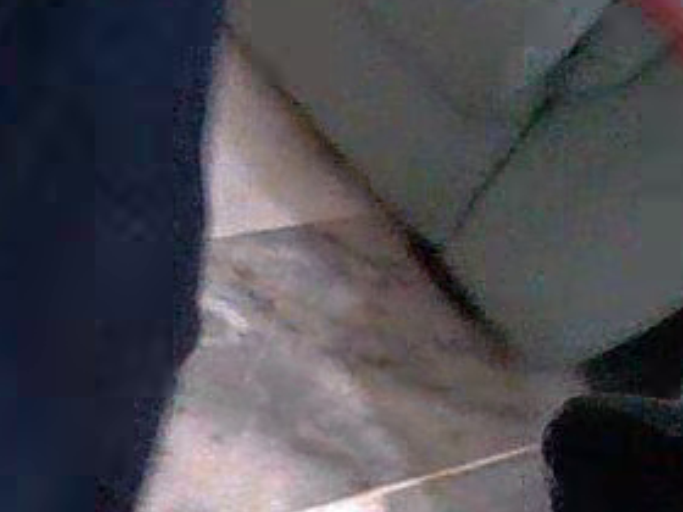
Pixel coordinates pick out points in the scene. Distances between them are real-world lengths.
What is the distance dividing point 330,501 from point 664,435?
2.720 feet

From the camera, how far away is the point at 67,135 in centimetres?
11.7

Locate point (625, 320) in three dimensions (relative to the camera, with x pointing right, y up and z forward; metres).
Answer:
(0.248, -0.059, 0.928)

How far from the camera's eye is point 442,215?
103.3 centimetres

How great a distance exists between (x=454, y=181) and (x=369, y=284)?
0.489 feet

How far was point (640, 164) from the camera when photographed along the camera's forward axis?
0.879m

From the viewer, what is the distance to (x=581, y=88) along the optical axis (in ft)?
2.903

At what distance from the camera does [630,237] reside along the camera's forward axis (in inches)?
35.51

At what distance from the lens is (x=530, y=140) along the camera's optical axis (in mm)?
939

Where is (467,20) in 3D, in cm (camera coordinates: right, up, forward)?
(10.2, 19.7, 88.8)

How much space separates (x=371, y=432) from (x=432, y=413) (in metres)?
0.075

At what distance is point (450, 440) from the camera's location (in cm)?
98.4

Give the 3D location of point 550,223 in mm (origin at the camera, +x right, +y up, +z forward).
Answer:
(185, 28, 948)

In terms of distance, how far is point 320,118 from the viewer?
3.618 feet

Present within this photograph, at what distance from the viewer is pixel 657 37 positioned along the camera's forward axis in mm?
825
